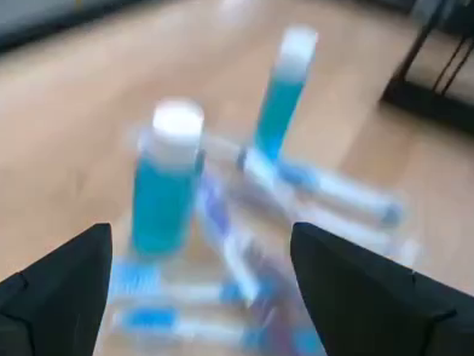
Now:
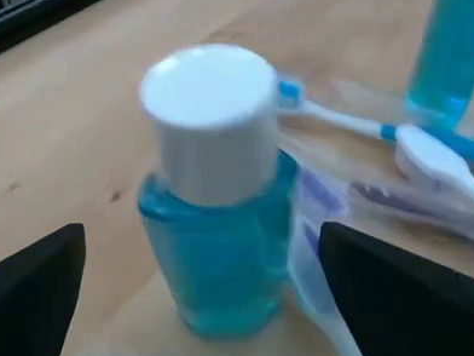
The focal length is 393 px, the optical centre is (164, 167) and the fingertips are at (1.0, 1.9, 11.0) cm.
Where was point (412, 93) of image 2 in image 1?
[257, 132]
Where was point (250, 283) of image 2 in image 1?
[175, 222]
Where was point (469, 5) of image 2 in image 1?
[279, 98]
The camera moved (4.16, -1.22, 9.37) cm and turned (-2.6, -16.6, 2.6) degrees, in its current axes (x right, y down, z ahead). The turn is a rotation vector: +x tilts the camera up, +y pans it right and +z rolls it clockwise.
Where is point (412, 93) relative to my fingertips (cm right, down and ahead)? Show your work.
Same point in image 1: (257, 132)
Lens distortion: small, but the parallax is too slight for a reliable depth
Depth by eye ≈ 16.9 cm
Right of the camera = (x − centre x) × depth ÷ focal length = (412 − 164) × 16.9 ÷ 393 = 10.7 cm
Down from the camera = (y − centre y) × depth ÷ focal length = (93 − 167) × 16.9 ÷ 393 = -3.2 cm
Offset = (right, down, depth) − fingertips = (10.7, -3.2, 16.9) − (1.0, 1.9, 11.0) = (9.7, -5.1, 5.9) cm
Between the fingers? no
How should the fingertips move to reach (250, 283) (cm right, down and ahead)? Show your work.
Same point in image 1: (175, 222)
Lens distortion: small
Corrected for the turn = (175, 222) rotated by (2.6, 16.6, -2.6) degrees = (295, 203)
Disparity in y = 203 − 283 = -80 px
Pixels from centre = 203 − 167 = 36 px
Depth = (focal length × move down − pixels from centre × move ahead) ÷ disparity = (393 × (-1.22) − 36 × 9.37) ÷ (-80) = (-479.46 − 337.32) ÷ (-80) = -816.78 ÷ (-80) = 10.2 cm
Right of the camera = (x − centre x) × depth ÷ focal length = (250 − 164) × 10.2 ÷ 393 = 2.2 cm
Down from the camera = (y − centre y) × depth ÷ focal length = (283 − 167) × 10.2 ÷ 393 = 3.0 cm
Offset = (right, down, depth) − fingertips = (2.2, 3.0, 10.2) − (1.0, 1.9, 11.0) = (1.2, 1.1, -0.8) cm
Between the fingers? yes
